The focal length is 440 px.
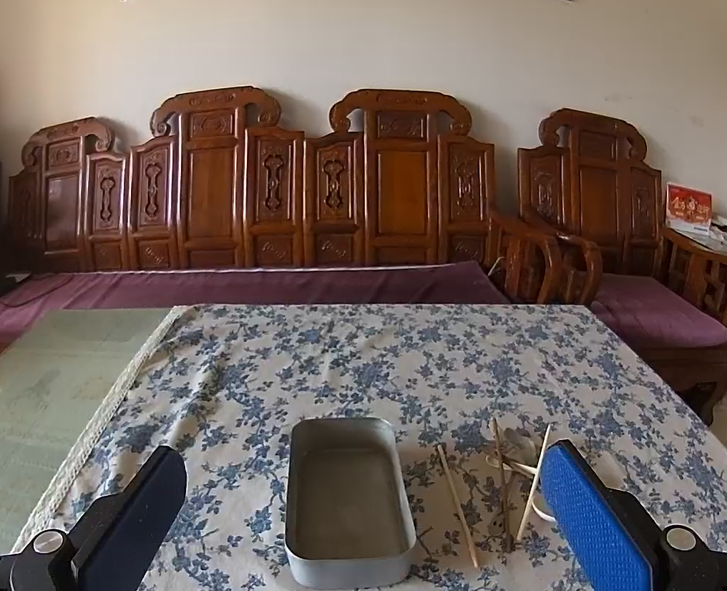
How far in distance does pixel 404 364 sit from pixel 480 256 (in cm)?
97.7

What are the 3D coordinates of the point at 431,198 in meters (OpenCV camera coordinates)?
(0.249, -0.358, 1.575)

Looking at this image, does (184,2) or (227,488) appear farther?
(184,2)

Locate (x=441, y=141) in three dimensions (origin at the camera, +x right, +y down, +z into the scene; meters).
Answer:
(0.287, -0.570, 1.539)

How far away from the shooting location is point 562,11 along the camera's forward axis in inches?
54.73

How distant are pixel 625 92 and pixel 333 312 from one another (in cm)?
159.7

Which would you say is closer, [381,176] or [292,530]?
[292,530]

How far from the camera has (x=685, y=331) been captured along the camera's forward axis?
1094 millimetres

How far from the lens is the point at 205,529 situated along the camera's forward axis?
41.2 cm

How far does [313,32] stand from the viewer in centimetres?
144.3

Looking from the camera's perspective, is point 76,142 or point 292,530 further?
point 76,142

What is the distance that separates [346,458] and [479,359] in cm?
34.6

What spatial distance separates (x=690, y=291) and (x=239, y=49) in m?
1.959

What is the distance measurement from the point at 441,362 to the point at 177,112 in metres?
1.392

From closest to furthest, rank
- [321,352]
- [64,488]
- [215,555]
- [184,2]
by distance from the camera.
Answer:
[215,555] → [64,488] → [321,352] → [184,2]

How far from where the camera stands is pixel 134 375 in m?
0.688

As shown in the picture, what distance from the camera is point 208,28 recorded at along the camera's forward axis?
141.4 cm

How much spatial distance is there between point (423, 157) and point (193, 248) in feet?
3.032

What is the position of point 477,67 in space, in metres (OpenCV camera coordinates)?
(0.434, -0.880, 1.493)

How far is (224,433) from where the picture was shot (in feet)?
1.855

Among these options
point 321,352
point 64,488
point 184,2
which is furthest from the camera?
point 184,2

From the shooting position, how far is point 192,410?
60.3cm

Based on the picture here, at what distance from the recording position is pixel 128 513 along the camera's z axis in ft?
0.257
